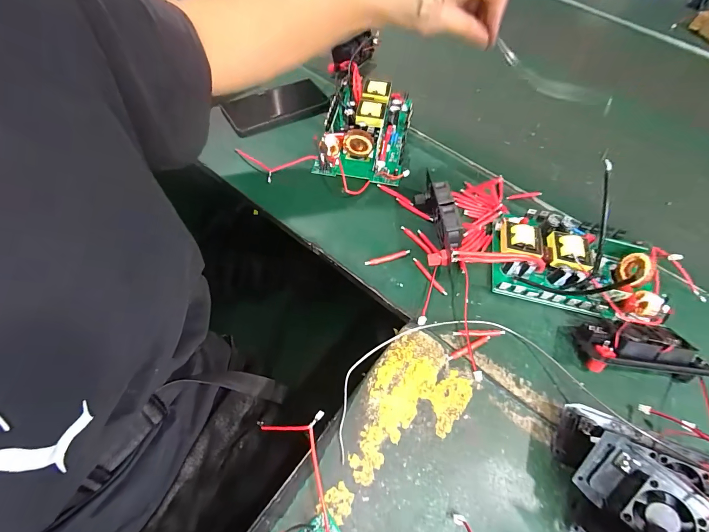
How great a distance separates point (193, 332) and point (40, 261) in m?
0.225

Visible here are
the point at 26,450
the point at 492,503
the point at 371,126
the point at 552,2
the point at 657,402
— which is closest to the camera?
the point at 26,450

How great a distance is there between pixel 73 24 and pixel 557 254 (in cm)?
46.4

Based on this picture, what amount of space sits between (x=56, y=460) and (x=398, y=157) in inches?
19.06

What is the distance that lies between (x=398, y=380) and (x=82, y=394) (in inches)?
10.09

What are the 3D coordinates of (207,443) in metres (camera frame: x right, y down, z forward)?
(-0.157, 0.190, 0.354)

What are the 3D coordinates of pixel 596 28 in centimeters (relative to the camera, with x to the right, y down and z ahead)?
(63.7, -62.4, 87.1)

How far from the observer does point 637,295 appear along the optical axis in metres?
0.383

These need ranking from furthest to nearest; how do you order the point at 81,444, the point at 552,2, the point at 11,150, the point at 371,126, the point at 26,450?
the point at 552,2
the point at 371,126
the point at 81,444
the point at 26,450
the point at 11,150

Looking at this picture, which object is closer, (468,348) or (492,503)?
(492,503)

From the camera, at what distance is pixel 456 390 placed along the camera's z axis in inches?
13.34

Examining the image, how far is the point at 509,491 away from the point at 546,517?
0.034 m

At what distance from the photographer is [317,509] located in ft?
0.917

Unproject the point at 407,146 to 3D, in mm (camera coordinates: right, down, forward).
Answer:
(85, -191, 530)

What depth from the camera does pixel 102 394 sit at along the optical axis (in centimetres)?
23.8

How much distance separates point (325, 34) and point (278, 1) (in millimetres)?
57

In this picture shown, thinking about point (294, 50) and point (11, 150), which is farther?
point (294, 50)

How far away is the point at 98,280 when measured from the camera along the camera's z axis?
20.8 centimetres

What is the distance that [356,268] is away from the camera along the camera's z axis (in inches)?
15.89

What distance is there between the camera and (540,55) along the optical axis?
887 mm

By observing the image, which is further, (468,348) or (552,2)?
(552,2)

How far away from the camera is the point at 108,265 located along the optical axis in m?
0.212

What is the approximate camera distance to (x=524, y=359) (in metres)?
0.363
